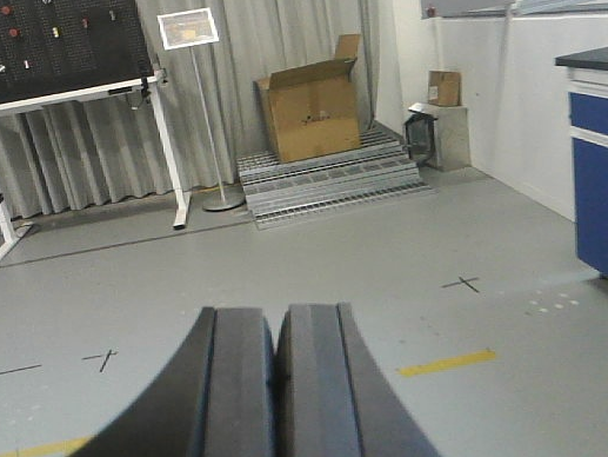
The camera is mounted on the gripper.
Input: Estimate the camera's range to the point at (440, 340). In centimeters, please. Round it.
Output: 186
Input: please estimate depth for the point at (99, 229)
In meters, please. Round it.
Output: 3.45
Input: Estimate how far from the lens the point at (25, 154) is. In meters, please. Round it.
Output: 3.68
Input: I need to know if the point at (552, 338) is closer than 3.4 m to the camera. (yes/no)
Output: Yes
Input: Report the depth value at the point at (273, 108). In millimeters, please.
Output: 3266
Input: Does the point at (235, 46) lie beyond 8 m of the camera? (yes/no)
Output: No
